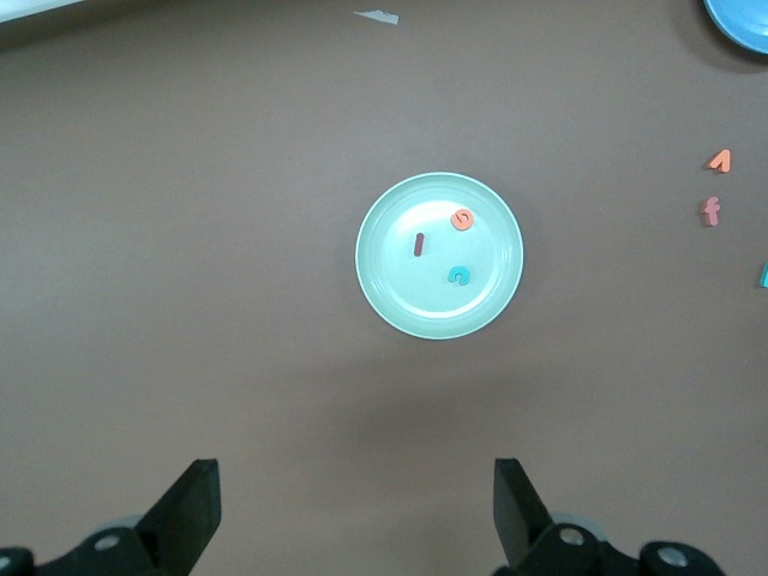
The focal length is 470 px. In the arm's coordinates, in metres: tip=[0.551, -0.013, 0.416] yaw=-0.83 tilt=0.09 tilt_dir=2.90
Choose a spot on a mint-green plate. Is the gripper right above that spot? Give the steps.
Mint-green plate: at (423, 294)
Spot straight below the gripper: (403, 297)
Error right in the image ≈ 0.024 m
Error up in the image ≈ 0.004 m
Image right, in the arm's axes = (cos(yaw), sin(yaw)) = (cos(-0.83), sin(-0.83)) = (0.675, -0.738)
Image up, in the arm's axes = (-sin(yaw), cos(yaw)) = (0.738, 0.675)
Move = error right × image right + error up × image up = 0.024 × (0.675, -0.738) + 0.004 × (0.738, 0.675) = (0.019, -0.015) m
Target = tip + move = (0.551, -0.013) + (0.019, -0.015) = (0.570, -0.028) m
Length of the move = √(0.019² + (-0.015)²) = 0.024 m
Lined up (within 0.02 m)? 0.024 ≥ 0.02, so no
